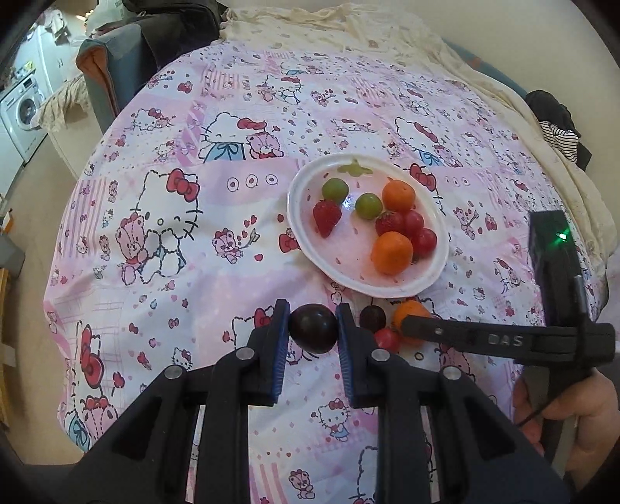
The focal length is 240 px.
Operator: I'd like to know the distance between the surface at [431, 64] and the surface at [368, 343].
Robot: 1.272 m.
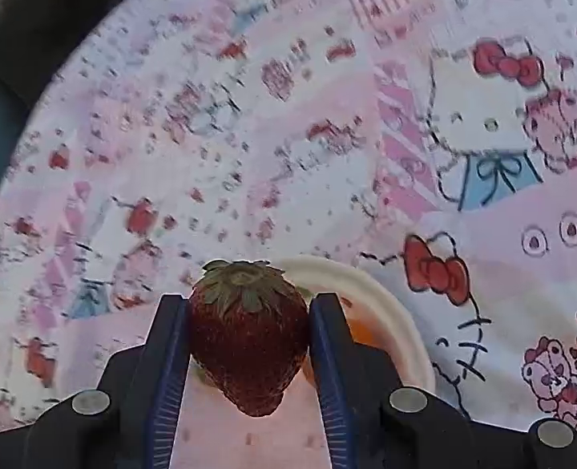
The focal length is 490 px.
Operator: I'd like to know the distance between the surface at [272, 224] and the surface at [163, 214].
Robot: 0.116 m.
